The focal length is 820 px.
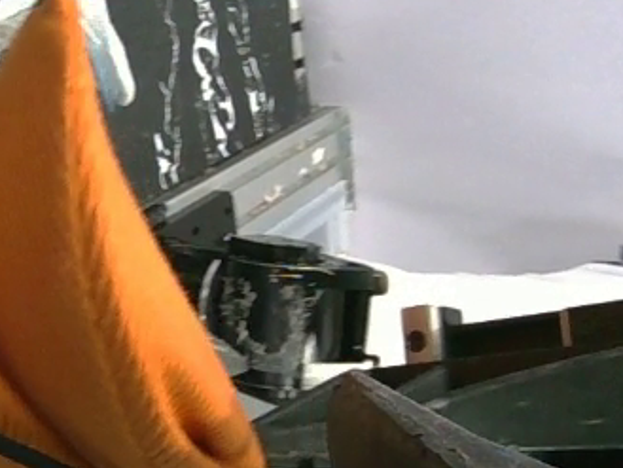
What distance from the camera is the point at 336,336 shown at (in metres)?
0.443

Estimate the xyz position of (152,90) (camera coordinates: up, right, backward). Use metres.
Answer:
(0.090, -0.100, -0.511)

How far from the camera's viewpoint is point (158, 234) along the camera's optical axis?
1.643ft

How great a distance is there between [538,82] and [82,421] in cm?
57.9

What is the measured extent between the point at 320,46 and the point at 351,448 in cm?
59.9

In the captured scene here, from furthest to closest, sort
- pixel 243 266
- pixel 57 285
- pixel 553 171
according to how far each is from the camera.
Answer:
pixel 553 171 → pixel 243 266 → pixel 57 285

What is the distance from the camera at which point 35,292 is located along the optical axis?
0.120m

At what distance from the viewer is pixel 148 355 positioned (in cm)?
12.6

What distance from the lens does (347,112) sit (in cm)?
74.0

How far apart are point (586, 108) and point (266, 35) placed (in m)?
0.232

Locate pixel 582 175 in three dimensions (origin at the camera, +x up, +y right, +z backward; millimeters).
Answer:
(41, 190, -670)

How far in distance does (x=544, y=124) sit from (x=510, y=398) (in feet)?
1.710

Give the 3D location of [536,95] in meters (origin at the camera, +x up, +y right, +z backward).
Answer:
(0.099, 0.156, -0.662)

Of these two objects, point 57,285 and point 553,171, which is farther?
point 553,171

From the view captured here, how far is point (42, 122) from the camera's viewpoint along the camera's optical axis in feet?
0.354

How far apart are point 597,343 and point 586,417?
0.030 metres

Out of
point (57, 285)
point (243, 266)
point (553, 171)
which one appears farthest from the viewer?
point (553, 171)

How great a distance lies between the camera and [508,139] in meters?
0.685

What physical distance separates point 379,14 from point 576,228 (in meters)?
0.223

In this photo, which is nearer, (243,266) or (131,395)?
(131,395)

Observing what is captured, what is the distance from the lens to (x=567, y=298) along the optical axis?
0.509 m

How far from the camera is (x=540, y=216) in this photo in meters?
0.699

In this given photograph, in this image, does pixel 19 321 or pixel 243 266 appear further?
pixel 243 266
